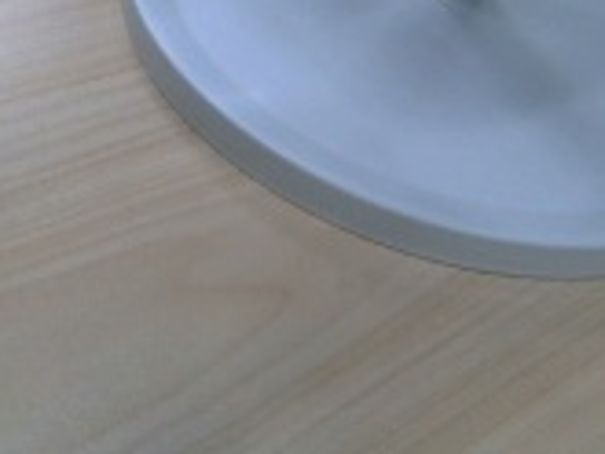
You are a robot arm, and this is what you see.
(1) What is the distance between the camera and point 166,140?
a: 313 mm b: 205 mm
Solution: b
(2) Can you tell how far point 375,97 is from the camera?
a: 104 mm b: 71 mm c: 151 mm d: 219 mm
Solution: d
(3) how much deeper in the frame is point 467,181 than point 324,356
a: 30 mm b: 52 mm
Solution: a
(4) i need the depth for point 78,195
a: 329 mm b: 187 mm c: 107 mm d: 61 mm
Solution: b
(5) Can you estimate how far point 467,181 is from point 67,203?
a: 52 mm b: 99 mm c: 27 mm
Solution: b
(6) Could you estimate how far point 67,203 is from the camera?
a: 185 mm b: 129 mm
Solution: a
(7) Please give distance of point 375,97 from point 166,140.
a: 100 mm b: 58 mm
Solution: b
